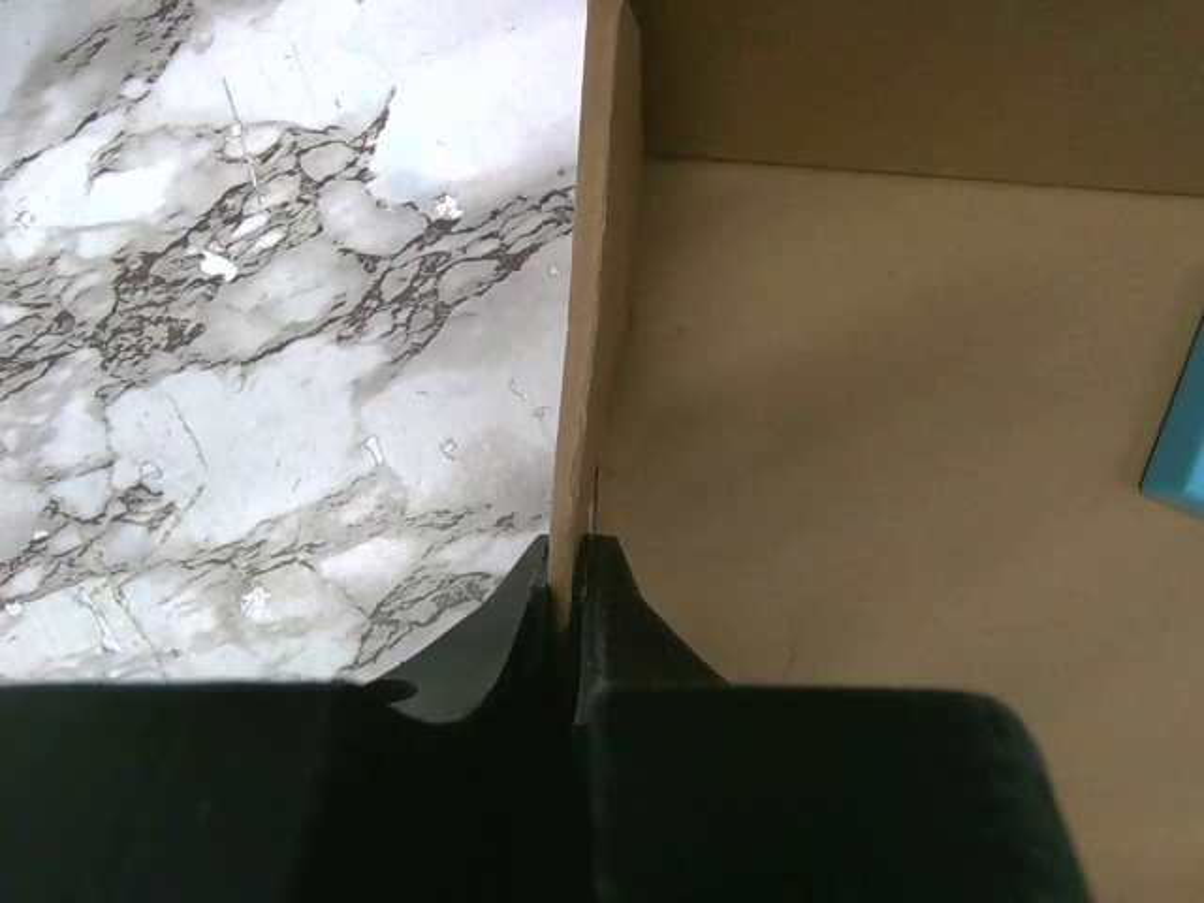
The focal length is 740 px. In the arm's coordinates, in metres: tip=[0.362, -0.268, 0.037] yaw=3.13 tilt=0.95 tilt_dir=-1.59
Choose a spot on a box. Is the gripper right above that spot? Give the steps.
Box: at (888, 253)
Going straight down, the gripper lands at: (575, 548)
Gap right in the picture ≈ 0.071 m
Gap up in the picture ≈ 0.067 m
Picture right, in the arm's axes = (cos(yaw), sin(yaw)) = (cos(3.13), sin(3.13)) = (-1.000, 0.012)
Picture up, in the arm's axes = (-sin(yaw), cos(yaw)) = (-0.012, -1.000)
Move = gap right × picture right + gap up × picture up = 0.071 × (-1.000, 0.012) + 0.067 × (-0.012, -1.000) = (-0.072, -0.066) m
New position = tip + move = (0.362, -0.268) + (-0.072, -0.066) = (0.290, -0.334) m
Distance to move = √((-0.072)² + (-0.066)²) = 0.098 m
Lined up (within 0.02 m)? 0.098 ≥ 0.02, so no
